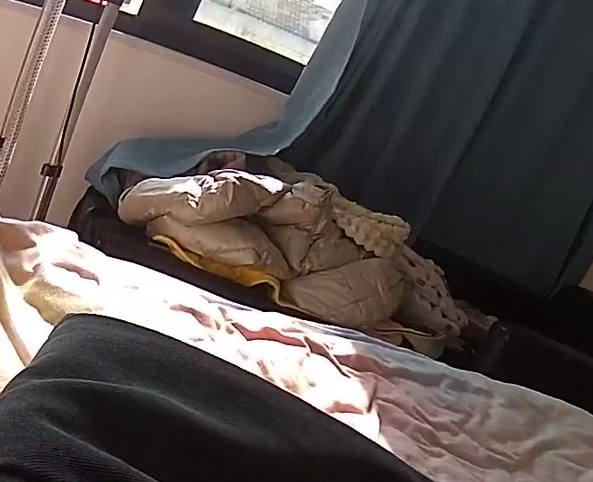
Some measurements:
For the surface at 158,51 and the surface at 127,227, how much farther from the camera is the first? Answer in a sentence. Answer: Seen from the camera, the surface at 158,51 lies further off than the surface at 127,227 by about 1.2 feet.
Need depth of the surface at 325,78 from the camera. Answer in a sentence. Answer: Measured from the camera, the surface at 325,78 is 5.6 feet away.
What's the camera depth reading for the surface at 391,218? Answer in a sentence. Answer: Along the camera's viewing axis, the surface at 391,218 is 5.0 feet out.
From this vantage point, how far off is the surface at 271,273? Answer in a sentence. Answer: Along the camera's viewing axis, the surface at 271,273 is 4.6 feet out.
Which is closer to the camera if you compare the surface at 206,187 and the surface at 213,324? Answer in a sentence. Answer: From the camera's viewpoint, the closer of the surface at 206,187 and the surface at 213,324 is the surface at 213,324.
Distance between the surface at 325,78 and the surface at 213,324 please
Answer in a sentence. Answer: distance from the surface at 325,78 to the surface at 213,324 is roughly 3.9 feet
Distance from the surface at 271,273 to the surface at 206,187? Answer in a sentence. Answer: Taking depth into account, the surface at 206,187 and the surface at 271,273 are 0.7 feet apart.
